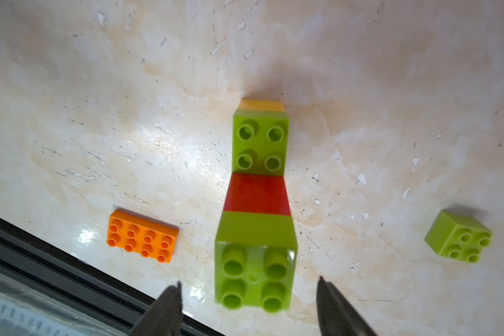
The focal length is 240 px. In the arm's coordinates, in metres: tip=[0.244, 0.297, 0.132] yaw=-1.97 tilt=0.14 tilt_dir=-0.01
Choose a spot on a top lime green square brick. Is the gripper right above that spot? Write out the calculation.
Top lime green square brick: at (255, 274)
Spot straight below the gripper: (250, 298)
Gap right in the image ≈ 0.002 m
Gap up in the image ≈ 0.012 m
Image right, in the arm's axes = (cos(yaw), sin(yaw)) = (cos(-1.97), sin(-1.97)) = (-0.389, -0.921)
Image up, in the arm's axes = (-sin(yaw), cos(yaw)) = (0.921, -0.389)
Move = gap right × image right + gap up × image up = 0.002 × (-0.389, -0.921) + 0.012 × (0.921, -0.389) = (0.010, -0.007) m
Target = tip + move = (0.244, 0.297) + (0.010, -0.007) = (0.254, 0.290) m
Length of the move = √(0.010² + (-0.007)²) = 0.012 m
Lined up (within 0.02 m)? 0.012 < 0.02, so yes
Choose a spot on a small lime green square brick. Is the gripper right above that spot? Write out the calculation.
Small lime green square brick: at (458, 236)
Spot straight below the gripper: (250, 298)
Gap right in the image ≈ 0.164 m
Gap up in the image ≈ -0.035 m (measured in the arm's xy plane; from this camera angle, the point appears above the landing spot)
Image right, in the arm's axes = (cos(yaw), sin(yaw)) = (cos(-1.97), sin(-1.97)) = (-0.389, -0.921)
Image up, in the arm's axes = (-sin(yaw), cos(yaw)) = (0.921, -0.389)
Move = gap right × image right + gap up × image up = 0.164 × (-0.389, -0.921) + (-0.035) × (0.921, -0.389) = (-0.096, -0.137) m
Target = tip + move = (0.244, 0.297) + (-0.096, -0.137) = (0.148, 0.160) m
Length of the move = √((-0.096)² + (-0.137)²) = 0.167 m
Lined up (within 0.02 m)? 0.167 ≥ 0.02, so no
